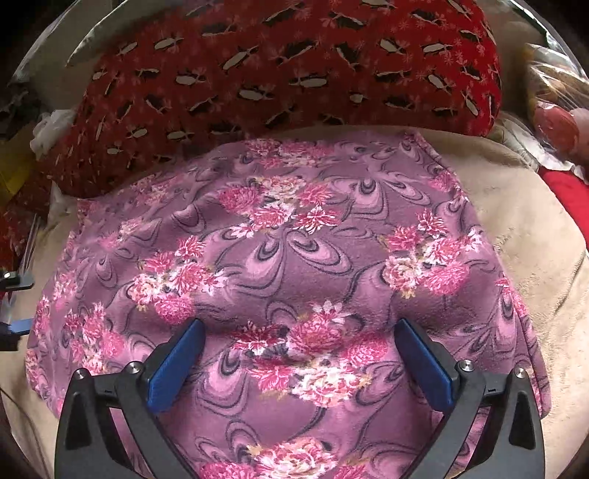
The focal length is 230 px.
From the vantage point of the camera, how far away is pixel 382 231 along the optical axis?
124mm

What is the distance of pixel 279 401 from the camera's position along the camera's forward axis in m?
0.084

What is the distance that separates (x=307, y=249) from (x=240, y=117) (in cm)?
27.8

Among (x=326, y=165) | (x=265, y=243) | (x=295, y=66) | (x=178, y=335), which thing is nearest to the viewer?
(x=178, y=335)

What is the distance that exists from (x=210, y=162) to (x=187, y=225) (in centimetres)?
8.5

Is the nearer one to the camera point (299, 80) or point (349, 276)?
point (349, 276)

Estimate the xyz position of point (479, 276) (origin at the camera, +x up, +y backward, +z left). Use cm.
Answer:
(-1.4, -9.4, -10.1)

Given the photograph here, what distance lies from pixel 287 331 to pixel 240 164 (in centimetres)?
14.5

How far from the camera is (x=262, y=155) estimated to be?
7.36 inches

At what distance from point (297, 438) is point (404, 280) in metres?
0.091

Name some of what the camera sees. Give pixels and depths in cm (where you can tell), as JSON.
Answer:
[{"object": "red patterned pillow", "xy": [280, 66], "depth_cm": 23.4}, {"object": "beige cover", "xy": [534, 228]}, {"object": "purple flowered cloth", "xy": [287, 258], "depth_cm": 11.6}]

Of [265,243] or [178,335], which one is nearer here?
[178,335]

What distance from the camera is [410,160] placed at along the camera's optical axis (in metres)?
0.171

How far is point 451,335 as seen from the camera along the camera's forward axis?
0.294 feet

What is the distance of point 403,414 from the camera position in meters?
0.072

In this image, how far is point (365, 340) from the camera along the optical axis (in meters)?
0.097

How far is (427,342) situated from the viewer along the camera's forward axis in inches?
3.02

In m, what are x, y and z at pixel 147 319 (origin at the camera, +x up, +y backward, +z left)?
(-0.040, -0.105, 0.086)
